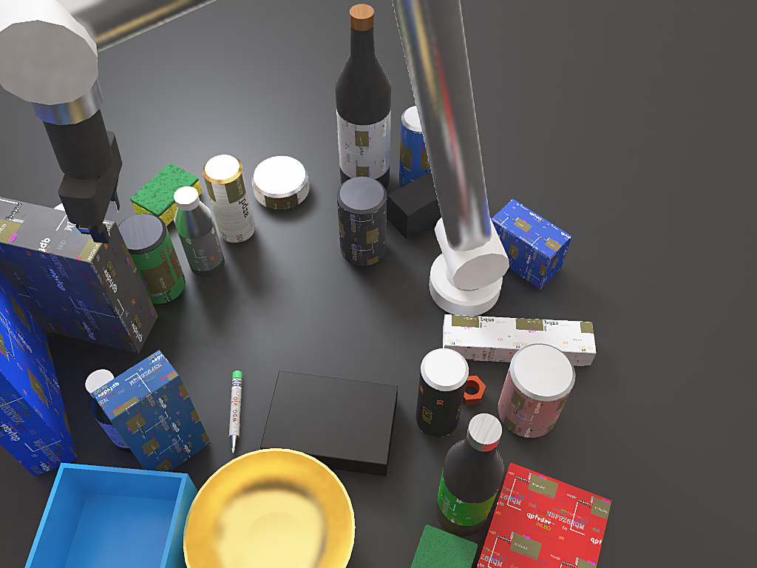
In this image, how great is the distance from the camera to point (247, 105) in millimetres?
1250

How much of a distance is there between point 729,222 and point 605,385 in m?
0.35

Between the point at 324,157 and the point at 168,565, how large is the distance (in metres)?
0.66

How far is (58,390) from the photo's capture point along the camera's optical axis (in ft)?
3.08

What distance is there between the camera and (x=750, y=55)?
4.351 ft

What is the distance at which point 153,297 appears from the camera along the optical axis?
1004 millimetres

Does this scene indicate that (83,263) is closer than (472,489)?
No

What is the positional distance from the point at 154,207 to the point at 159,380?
1.293ft

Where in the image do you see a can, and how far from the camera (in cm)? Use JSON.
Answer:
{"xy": [362, 220], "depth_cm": 97.2}

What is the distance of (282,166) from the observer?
112.3 cm

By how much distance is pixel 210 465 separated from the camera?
0.89 meters

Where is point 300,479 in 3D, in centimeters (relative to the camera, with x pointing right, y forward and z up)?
(-9.0, 85.6, -22.6)

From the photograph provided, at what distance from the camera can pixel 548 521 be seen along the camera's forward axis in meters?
0.82

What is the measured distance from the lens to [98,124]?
25.14 inches

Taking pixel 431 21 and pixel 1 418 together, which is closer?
pixel 431 21

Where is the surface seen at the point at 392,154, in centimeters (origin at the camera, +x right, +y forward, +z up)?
(2.3, 118.6, 20.7)

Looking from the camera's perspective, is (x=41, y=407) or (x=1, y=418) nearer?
(x=1, y=418)

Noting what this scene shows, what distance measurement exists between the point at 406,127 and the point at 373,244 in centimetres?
17.1
